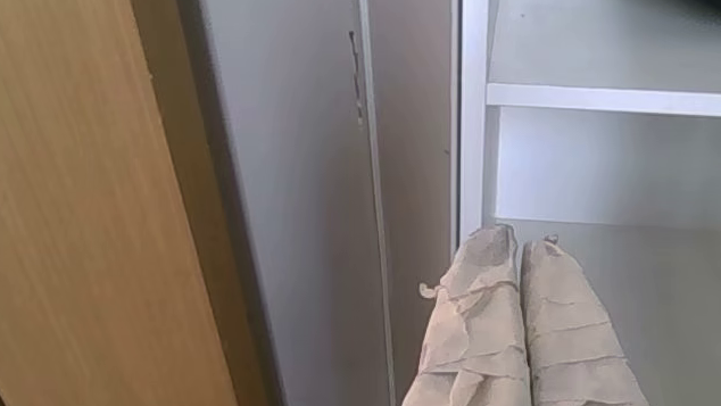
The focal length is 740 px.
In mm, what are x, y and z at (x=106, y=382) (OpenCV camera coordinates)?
(-169, 121, 508)

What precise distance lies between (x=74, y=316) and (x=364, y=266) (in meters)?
0.188

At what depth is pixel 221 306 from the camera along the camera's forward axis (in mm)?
456

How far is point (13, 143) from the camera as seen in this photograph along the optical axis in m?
0.417

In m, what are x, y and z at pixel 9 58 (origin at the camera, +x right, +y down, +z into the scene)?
(-0.167, -0.067, 0.387)

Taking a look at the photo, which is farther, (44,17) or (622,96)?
(622,96)

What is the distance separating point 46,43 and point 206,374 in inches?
8.35

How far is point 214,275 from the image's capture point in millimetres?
447

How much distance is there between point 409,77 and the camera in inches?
18.02

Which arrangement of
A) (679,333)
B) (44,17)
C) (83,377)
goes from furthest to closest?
(679,333) > (83,377) > (44,17)

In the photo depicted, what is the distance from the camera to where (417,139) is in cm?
47.8

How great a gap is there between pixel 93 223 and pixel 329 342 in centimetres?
21.1

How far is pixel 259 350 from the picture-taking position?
1.936ft

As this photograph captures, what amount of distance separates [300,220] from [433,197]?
0.305 feet

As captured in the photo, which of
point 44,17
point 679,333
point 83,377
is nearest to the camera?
point 44,17

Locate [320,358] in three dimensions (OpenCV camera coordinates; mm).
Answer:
(-32, 124, 587)

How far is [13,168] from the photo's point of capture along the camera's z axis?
42.7 cm

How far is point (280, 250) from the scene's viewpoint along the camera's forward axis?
540 mm

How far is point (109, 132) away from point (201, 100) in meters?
0.091

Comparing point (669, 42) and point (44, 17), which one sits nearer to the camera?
point (44, 17)

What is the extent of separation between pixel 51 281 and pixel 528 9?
1.445ft

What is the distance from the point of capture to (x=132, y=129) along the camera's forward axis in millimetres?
388

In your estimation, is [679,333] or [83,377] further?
[679,333]
